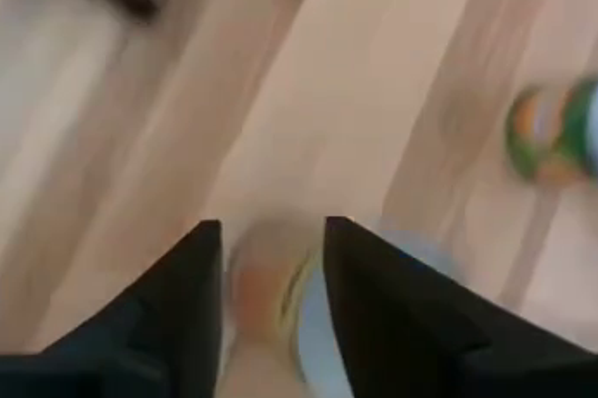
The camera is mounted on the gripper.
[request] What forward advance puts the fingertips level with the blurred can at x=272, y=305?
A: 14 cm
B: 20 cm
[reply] A
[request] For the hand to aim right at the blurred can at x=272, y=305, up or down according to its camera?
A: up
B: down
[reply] B
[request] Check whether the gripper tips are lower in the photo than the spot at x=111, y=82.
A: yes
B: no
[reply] A
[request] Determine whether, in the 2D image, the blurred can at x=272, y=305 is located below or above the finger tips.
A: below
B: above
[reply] A
